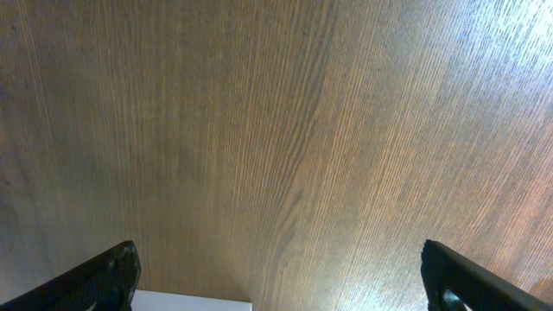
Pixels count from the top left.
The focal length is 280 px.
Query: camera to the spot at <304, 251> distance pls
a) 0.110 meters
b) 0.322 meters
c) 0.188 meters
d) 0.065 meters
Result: b
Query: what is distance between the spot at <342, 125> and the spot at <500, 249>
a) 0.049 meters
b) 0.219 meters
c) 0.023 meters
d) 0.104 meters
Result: b
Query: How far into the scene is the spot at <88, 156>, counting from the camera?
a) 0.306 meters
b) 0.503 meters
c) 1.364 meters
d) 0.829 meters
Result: a
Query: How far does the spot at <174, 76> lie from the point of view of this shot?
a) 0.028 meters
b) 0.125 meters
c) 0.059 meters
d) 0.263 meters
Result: d
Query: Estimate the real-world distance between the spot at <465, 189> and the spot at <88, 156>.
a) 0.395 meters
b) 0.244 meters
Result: a
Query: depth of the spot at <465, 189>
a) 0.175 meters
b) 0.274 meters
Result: b
